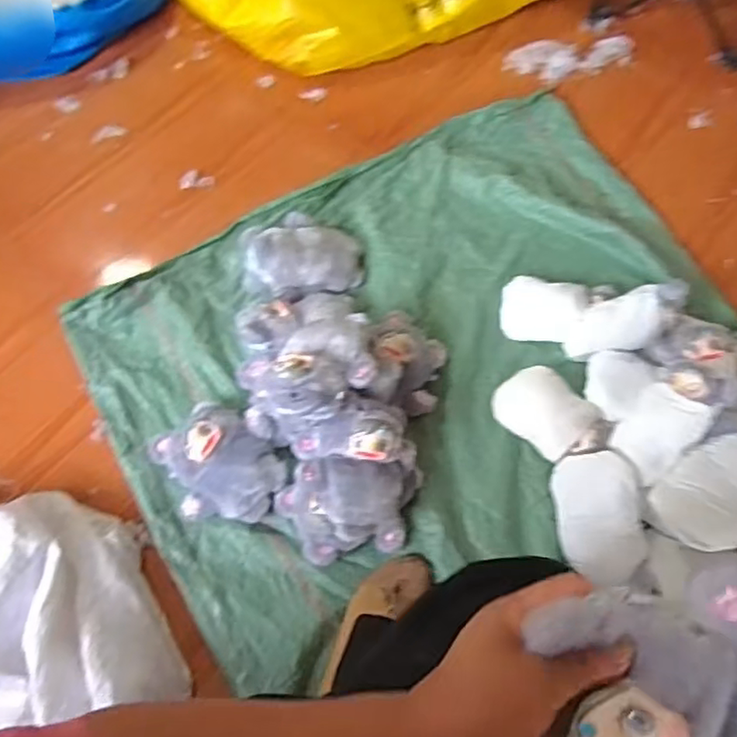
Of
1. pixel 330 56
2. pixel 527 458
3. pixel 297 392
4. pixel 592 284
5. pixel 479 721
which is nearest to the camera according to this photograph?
pixel 479 721

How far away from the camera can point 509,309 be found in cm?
100.9

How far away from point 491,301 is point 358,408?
34.1 cm

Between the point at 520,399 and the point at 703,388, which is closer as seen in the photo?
the point at 703,388

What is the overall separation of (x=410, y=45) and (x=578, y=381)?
31.58 inches

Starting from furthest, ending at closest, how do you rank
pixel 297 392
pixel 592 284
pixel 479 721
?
pixel 592 284 > pixel 297 392 > pixel 479 721

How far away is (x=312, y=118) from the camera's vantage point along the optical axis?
1250mm

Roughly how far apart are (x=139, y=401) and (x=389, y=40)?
873mm

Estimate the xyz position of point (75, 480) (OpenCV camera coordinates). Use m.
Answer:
(-0.445, 0.170, 0.935)

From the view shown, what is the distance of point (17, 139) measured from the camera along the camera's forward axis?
1.212 metres

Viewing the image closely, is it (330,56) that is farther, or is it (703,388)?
(330,56)

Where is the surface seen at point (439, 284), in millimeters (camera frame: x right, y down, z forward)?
(123, -145, 1062)

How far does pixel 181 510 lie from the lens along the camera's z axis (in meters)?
0.890

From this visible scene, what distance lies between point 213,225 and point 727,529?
3.309 ft

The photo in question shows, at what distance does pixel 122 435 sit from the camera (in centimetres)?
95.2

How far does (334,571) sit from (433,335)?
0.404m

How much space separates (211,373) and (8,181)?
1.926ft

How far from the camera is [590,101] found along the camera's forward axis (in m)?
1.206

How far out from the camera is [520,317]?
1002 mm

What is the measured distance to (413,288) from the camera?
1062 mm

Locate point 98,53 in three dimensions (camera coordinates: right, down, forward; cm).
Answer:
(-58.0, -67.7, 132.3)

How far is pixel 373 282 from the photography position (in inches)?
41.90

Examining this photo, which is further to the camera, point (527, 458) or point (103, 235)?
point (103, 235)
